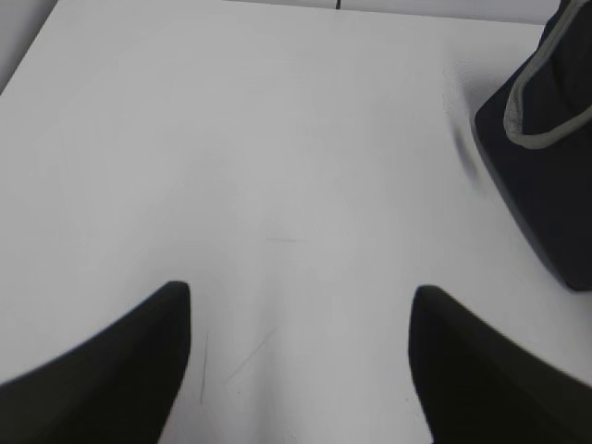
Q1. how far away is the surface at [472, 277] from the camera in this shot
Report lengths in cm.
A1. 38.8 cm

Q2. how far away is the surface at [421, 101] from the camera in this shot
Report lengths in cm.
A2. 52.2 cm

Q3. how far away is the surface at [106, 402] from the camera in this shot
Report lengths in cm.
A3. 7.0 cm

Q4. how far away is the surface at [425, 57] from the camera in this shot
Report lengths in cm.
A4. 58.1 cm

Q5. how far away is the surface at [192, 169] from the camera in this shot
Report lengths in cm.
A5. 44.5 cm

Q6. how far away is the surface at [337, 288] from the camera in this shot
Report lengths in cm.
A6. 37.7 cm

